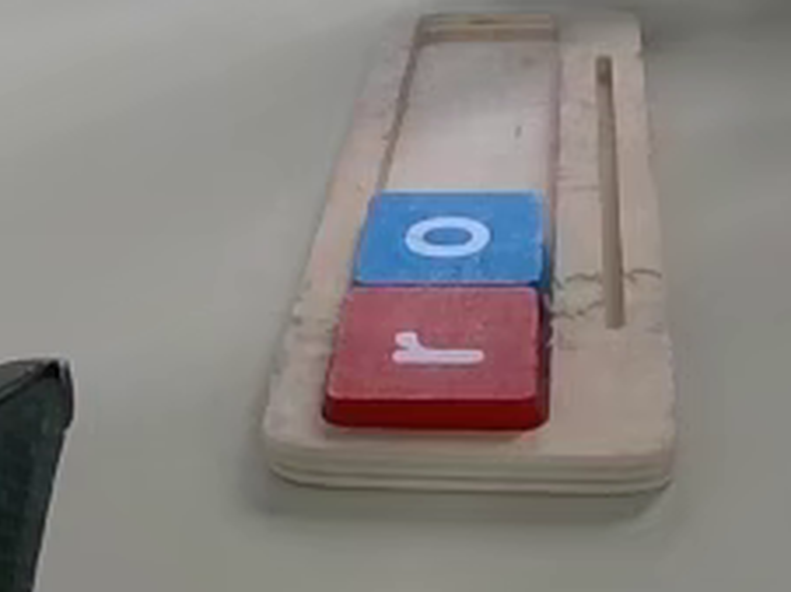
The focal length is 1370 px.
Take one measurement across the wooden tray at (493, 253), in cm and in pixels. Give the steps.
True size ~ 5.6 cm
Edges: (313, 253), (659, 253)
Apparent size = 659 - 313 = 346 px
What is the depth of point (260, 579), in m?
0.175
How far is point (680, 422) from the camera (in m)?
0.198
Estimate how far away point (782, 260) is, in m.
0.232
